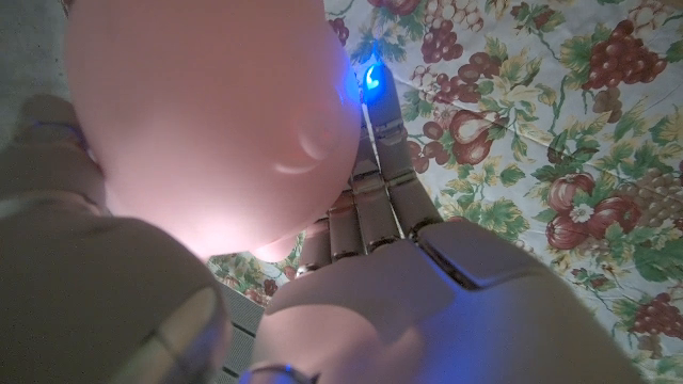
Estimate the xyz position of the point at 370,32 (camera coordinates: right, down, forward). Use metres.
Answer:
(0.060, -0.259, 0.408)

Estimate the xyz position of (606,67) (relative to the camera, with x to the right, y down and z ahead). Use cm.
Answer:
(38.9, -17.1, 34.4)

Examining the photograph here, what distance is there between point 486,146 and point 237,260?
0.66 metres

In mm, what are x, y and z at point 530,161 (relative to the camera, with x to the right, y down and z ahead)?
(325, -55, 397)

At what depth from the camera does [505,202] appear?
424 mm

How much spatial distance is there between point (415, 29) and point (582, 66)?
0.25 meters

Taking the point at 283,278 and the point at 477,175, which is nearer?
the point at 477,175

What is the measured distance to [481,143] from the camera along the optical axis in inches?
16.09

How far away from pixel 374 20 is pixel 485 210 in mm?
364

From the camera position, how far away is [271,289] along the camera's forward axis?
2.206 ft

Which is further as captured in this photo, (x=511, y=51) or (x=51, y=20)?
(x=51, y=20)

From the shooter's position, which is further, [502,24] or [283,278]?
[283,278]

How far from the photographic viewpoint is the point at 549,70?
36.0 cm

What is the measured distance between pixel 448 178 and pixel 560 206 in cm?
18.3

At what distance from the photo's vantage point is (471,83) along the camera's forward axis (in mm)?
389

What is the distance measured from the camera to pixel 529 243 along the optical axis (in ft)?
1.42

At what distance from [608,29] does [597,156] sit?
164mm

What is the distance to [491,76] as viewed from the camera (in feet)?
1.25

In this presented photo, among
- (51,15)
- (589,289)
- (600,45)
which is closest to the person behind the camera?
(600,45)

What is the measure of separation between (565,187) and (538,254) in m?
0.12

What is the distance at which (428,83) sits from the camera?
406 mm

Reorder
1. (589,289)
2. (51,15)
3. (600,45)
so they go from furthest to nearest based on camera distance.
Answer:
(51,15)
(589,289)
(600,45)

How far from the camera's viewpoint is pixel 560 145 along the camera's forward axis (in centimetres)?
38.2
